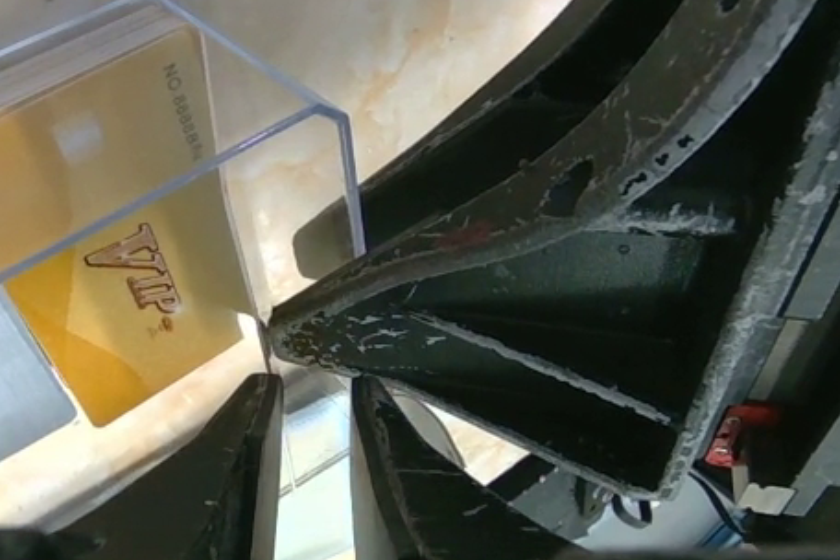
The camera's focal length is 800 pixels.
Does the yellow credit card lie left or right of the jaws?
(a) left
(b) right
(a)
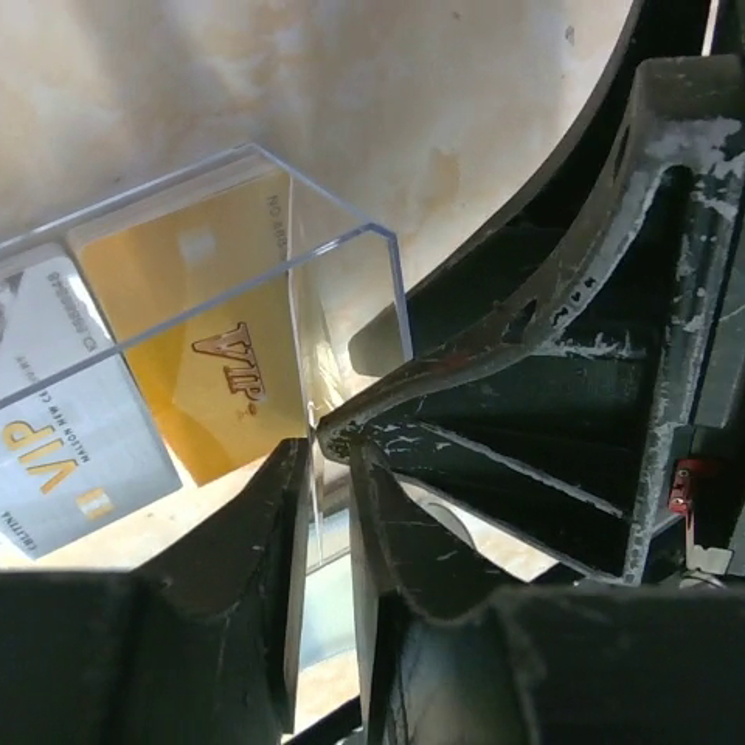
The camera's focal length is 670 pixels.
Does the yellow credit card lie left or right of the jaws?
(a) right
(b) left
(b)
